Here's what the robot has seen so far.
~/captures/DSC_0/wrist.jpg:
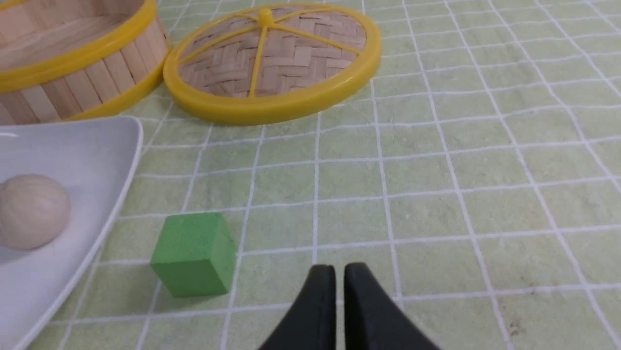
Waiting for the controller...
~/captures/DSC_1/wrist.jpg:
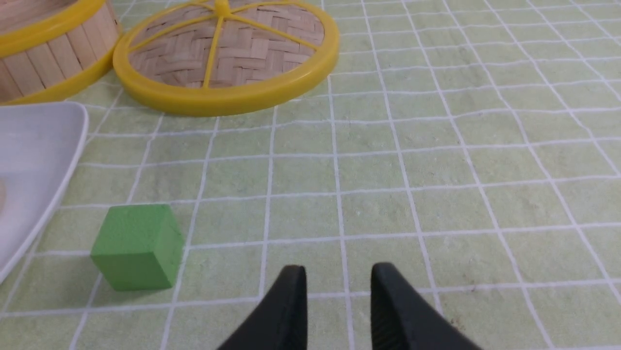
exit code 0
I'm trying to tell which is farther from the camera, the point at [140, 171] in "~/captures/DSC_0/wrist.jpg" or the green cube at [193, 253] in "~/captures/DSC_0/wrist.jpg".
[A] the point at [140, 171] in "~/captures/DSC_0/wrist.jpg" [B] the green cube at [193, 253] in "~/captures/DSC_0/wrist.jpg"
A
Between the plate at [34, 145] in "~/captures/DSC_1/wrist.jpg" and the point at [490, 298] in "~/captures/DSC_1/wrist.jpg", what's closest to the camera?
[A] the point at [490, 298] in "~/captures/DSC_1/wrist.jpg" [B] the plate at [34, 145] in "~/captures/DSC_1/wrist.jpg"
A
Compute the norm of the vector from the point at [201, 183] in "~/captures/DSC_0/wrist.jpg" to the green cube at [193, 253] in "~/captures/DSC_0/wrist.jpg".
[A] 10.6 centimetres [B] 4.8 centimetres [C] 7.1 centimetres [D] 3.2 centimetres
A
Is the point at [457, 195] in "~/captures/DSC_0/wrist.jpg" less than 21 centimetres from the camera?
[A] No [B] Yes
A
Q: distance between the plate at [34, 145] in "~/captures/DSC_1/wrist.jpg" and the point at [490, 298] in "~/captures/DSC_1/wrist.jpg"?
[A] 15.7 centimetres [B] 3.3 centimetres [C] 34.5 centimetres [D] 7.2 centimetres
C
